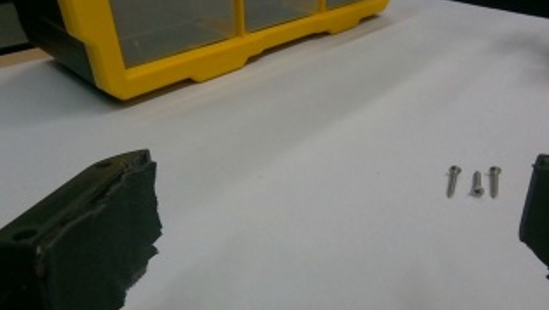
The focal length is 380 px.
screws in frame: yes
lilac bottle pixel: not found
